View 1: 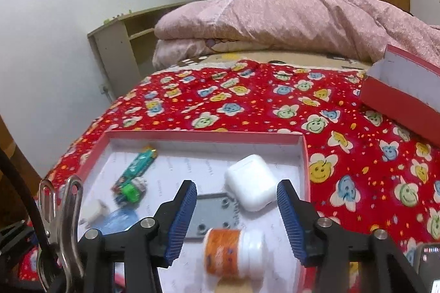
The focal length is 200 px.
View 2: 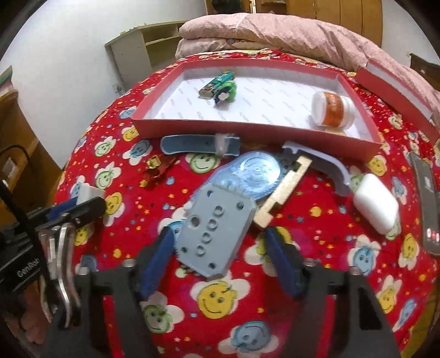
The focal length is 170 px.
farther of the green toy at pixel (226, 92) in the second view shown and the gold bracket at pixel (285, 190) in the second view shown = green toy
